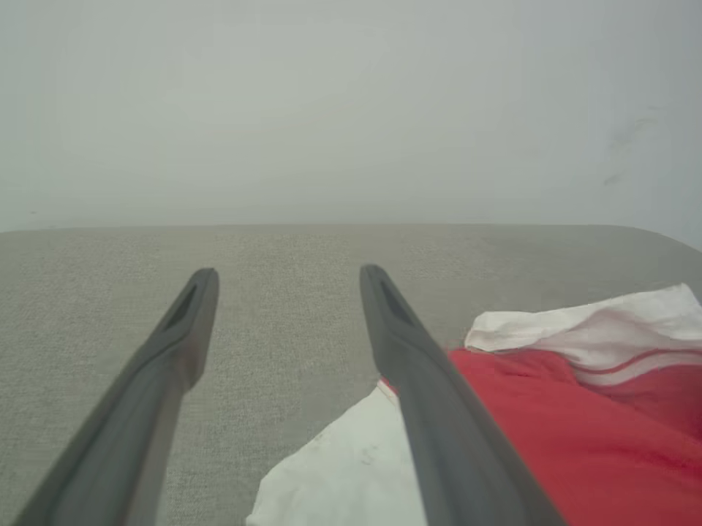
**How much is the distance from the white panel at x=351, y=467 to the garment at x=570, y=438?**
Best guess: 13.2 cm.

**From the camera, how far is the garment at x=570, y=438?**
Maybe 22.8 cm.

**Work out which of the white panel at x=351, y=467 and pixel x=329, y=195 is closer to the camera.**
The closer one is the white panel at x=351, y=467.

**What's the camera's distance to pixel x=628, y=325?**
Estimated at 24.6 cm.

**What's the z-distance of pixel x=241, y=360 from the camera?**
Around 26.2 cm.

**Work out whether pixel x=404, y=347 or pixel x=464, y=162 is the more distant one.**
Pixel x=464, y=162, it's more distant.

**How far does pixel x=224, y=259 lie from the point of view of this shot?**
I'd estimate 36.9 cm.

